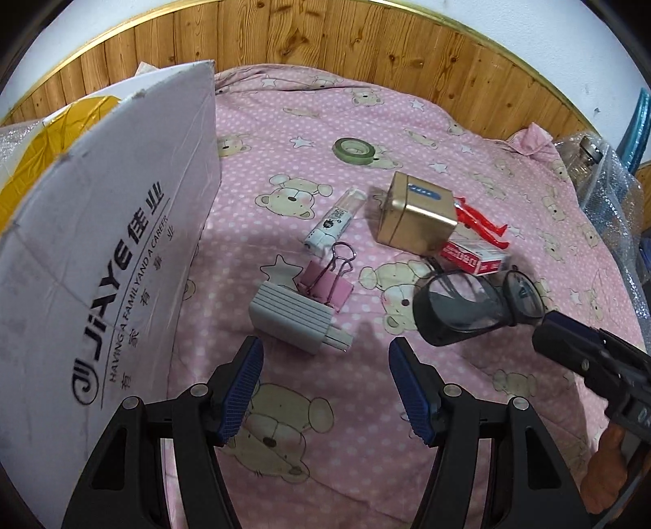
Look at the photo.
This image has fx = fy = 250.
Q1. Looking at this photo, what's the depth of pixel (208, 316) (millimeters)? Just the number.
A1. 146

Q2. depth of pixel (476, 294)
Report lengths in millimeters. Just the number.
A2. 170

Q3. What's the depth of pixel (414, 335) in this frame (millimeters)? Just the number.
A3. 157

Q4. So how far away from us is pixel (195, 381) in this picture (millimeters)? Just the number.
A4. 124

